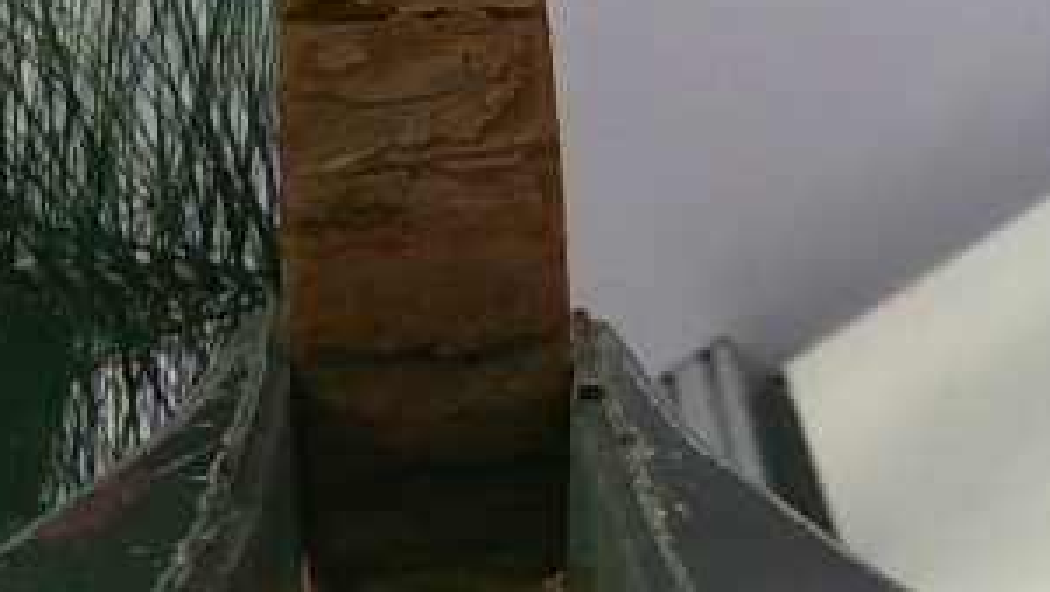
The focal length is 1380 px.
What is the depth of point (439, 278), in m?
0.125
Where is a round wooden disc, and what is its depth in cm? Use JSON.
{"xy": [428, 285], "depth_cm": 12.5}
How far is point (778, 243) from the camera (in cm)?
86.6
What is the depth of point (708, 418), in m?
0.819
